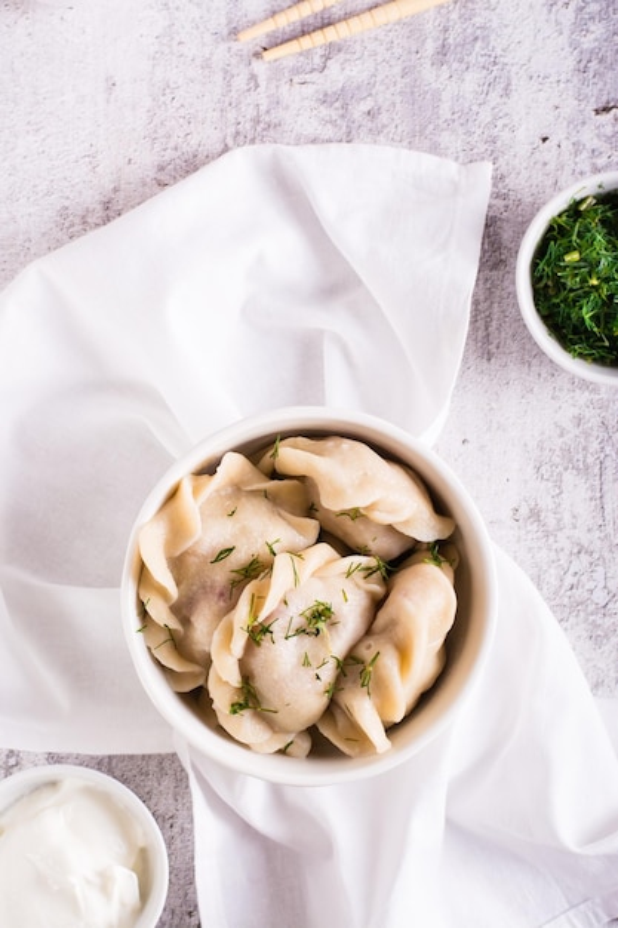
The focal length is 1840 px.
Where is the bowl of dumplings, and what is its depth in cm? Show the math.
Position in the image: (309, 596)
Endpoints: (264, 777), (353, 412)
Apparent size = sqrt((353 - 264)^2 + (777 - 412)^2) = 376 px
True size ≈ 14.4 cm
Distance from the camera = focal length * true size / apparent size = 1840 * 14.4 / 376 = 70.5 cm
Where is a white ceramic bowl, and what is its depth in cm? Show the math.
Position in the image: (460, 636)
Endpoints: (273, 779), (386, 423)
Apparent size = sqrt((386 - 273)^2 + (779 - 423)^2) = 374 px
True size ≈ 14.4 cm
Distance from the camera = focal length * true size / apparent size = 1840 * 14.4 / 374 = 70.8 cm
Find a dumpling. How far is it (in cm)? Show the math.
Position in the image: (214, 556)
Endpoints: (154, 654), (264, 476)
Apparent size = sqrt((264 - 154)^2 + (654 - 476)^2) = 209 px
True size ≈ 8.0 cm
Distance from the camera = focal length * true size / apparent size = 1840 * 8.0 / 209 = 70.4 cm
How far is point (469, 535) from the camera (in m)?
0.72
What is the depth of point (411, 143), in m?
0.86
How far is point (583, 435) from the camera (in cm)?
87.1
